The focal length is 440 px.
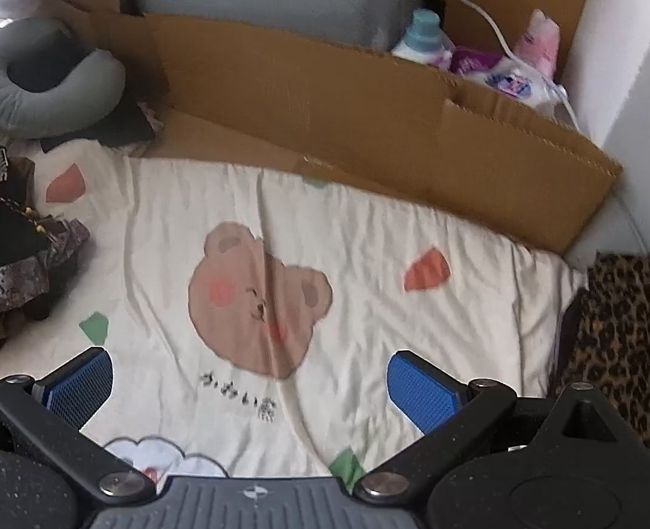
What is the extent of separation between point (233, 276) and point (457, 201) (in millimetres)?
328

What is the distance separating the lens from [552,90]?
1.578 feet

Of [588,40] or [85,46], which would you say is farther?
[85,46]

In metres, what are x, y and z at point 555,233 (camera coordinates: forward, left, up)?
(0.558, -0.320, 0.039)

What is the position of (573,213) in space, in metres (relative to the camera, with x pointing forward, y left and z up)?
(0.509, -0.324, 0.061)

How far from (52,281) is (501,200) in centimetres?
63.9

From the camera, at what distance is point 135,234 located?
59.9 cm

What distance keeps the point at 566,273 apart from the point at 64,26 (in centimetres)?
94.6

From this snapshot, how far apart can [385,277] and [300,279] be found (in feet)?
0.361

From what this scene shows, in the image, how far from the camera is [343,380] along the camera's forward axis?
50.7cm

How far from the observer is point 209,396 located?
1.620ft

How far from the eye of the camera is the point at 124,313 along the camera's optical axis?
21.31 inches

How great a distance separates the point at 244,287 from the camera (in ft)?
1.852

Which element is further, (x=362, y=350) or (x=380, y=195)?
(x=380, y=195)

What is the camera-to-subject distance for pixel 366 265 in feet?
1.923

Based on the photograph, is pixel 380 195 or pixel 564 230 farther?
pixel 380 195

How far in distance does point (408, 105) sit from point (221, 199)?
0.298 meters

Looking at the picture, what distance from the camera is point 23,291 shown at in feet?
1.563

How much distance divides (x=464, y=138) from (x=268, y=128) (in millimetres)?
334

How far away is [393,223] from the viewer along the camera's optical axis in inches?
24.45

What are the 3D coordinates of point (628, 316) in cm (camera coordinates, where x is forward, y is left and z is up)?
(45.7, -38.1, -6.6)
